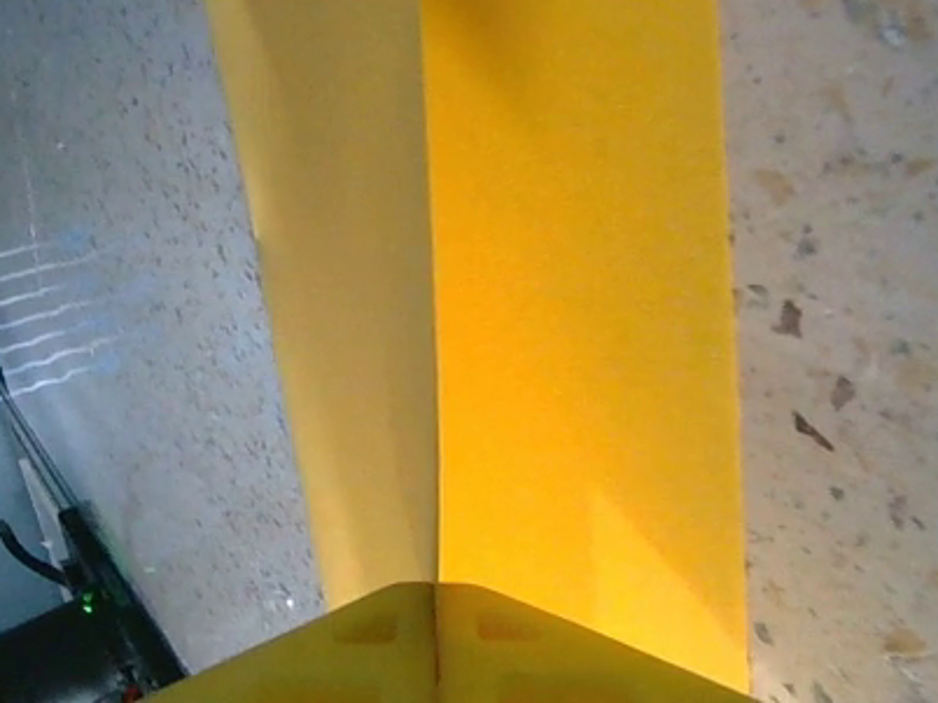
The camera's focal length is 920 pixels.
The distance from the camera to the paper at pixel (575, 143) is 9cm.
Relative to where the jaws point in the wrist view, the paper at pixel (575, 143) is 5cm up.
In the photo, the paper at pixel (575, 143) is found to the right of the gripper.
